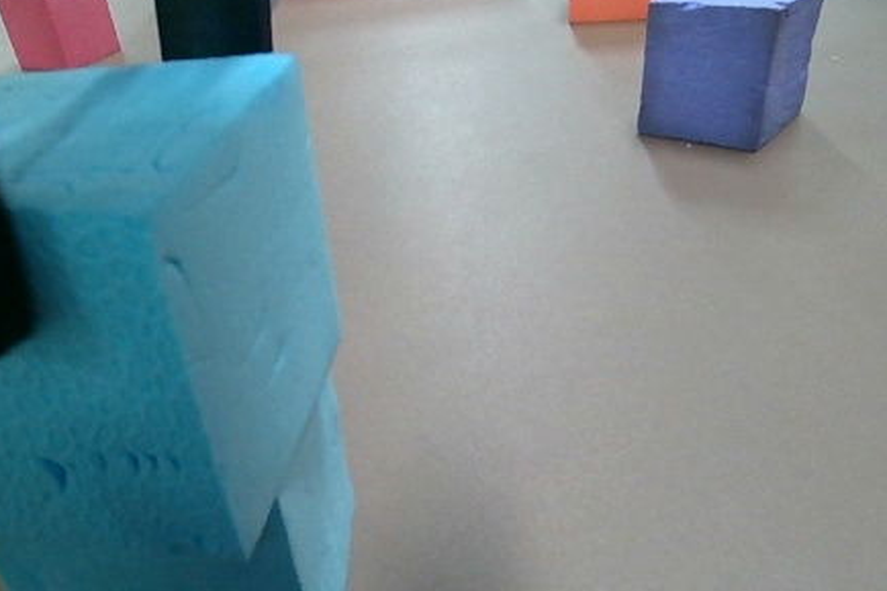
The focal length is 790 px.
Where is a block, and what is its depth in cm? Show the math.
Location: (726, 68)
Endpoints: (646, 42), (807, 68)
Span in pixels = √((807 - 646)² + (68 - 42)²) = 163 px
Physical span ≈ 7.9 cm
Distance = focal length · physical span / span in pixels = 790 · 7.9 / 163 = 38.3 cm
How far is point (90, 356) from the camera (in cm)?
10.4
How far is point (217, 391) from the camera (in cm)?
11.2
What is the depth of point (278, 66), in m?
0.13
